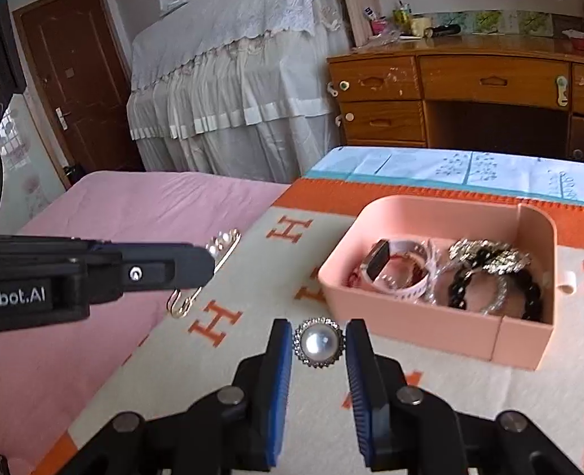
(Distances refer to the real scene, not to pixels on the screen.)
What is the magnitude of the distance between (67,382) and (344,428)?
52.8cm

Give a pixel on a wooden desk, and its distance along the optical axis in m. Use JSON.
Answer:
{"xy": [486, 93], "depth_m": 0.869}

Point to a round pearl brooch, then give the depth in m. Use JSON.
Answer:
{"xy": [318, 343], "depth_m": 0.124}

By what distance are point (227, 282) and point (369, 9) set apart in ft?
4.546

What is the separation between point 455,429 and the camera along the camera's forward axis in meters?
0.061

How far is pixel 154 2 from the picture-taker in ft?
6.939

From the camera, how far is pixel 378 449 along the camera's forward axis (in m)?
0.065

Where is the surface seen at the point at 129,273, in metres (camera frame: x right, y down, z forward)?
(-0.063, 0.014, 0.123)

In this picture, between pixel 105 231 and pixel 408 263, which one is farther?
pixel 105 231

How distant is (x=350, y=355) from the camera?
4.21 inches

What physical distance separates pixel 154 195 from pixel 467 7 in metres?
1.455

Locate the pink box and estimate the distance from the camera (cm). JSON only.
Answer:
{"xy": [430, 330], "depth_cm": 21.8}

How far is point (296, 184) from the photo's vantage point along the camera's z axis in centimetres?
50.3

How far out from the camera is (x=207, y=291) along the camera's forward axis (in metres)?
0.362

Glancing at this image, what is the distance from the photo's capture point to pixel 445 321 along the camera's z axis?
0.669ft

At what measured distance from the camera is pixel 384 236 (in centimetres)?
34.2

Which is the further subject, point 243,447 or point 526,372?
point 526,372

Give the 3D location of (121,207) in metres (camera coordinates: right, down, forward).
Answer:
(-0.570, -0.099, 1.046)

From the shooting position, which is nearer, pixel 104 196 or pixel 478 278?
pixel 478 278

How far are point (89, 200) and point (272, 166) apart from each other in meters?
0.814
